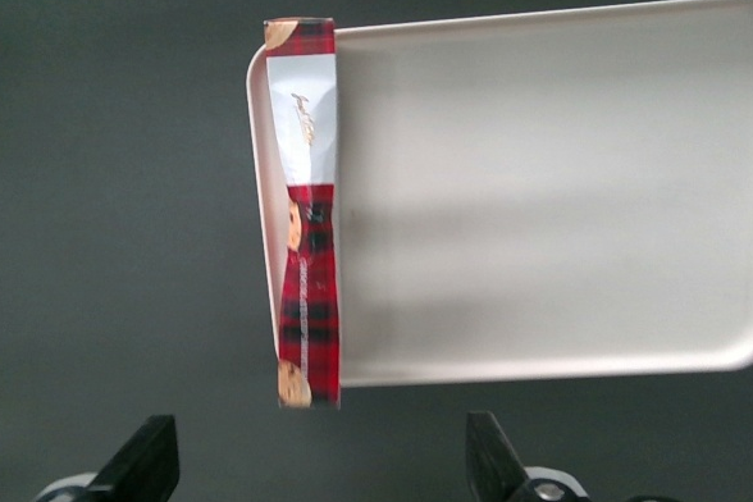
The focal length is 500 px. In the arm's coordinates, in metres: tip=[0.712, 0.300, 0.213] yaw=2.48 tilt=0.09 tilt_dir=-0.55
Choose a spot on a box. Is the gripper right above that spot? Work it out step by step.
Box: pixel (306, 211)
Where the gripper would land: (360, 276)
Gap right in the image: about -0.024 m
Gap up in the image: about 0.056 m
Image right, in the arm's axes = (cos(yaw), sin(yaw)) = (cos(2.48), sin(2.48)) = (-0.789, 0.614)
Image up, in the arm's axes = (-sin(yaw), cos(yaw)) = (-0.614, -0.789)
Move = gap right * image right + gap up * image up = -0.024 * (-0.789, 0.614) + 0.056 * (-0.614, -0.789) = (-0.015, -0.059) m
New position = tip + move = (0.712, 0.300) + (-0.015, -0.059) = (0.697, 0.241) m
Distance to move = sqrt((-0.015)^2 + (-0.059)^2) = 0.061 m
Lined up (within 0.02 m)? 0.061 >= 0.02, so no
